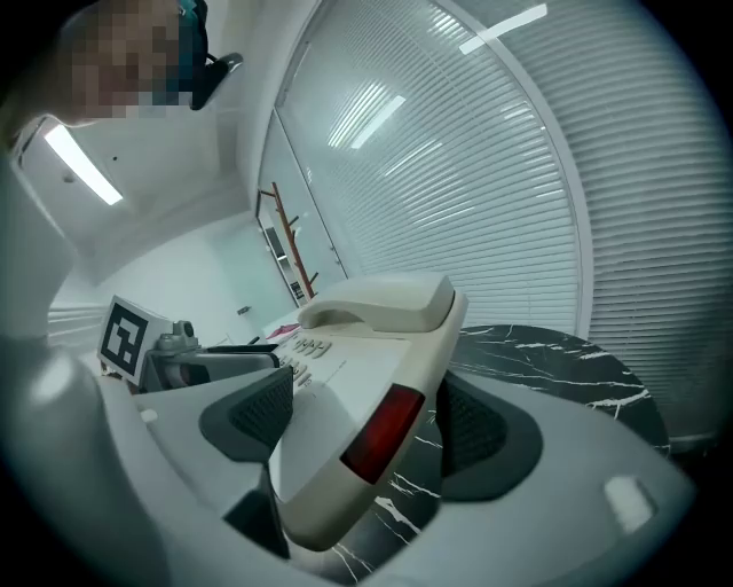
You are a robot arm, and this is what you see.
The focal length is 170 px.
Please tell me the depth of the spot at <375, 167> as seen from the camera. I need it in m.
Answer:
Its depth is about 0.596m.
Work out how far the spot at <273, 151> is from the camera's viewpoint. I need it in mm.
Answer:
I'd say 1125mm.
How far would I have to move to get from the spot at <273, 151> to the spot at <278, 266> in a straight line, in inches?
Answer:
74.7in
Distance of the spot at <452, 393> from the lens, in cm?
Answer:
The spot at <452, 393> sits about 6.2cm away.
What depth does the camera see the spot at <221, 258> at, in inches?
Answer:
Estimated at 87.2in.
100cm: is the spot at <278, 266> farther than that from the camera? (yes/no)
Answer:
yes
